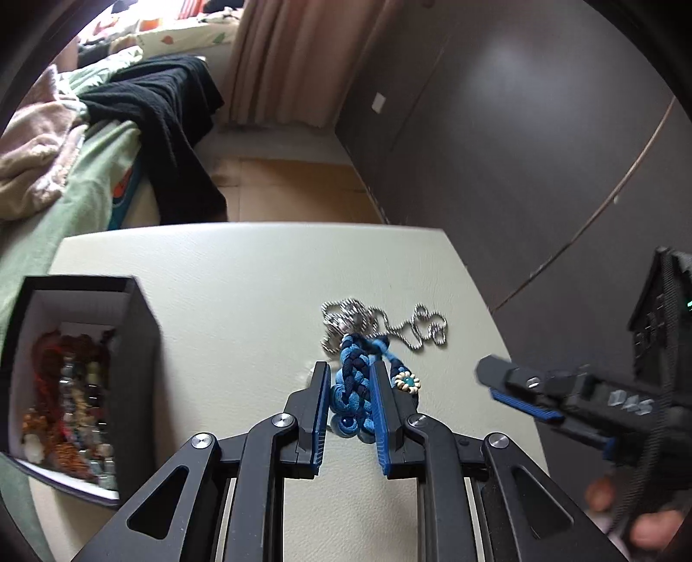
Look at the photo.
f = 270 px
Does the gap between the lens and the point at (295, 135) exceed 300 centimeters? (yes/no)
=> No
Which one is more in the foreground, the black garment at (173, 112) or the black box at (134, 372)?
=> The black box
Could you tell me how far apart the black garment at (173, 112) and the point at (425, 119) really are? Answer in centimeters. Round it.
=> 76 centimeters
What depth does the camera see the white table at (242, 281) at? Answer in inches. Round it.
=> 7 inches
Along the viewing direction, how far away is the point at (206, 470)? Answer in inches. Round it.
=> 2 inches
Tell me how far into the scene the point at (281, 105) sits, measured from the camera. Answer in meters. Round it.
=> 1.09 meters
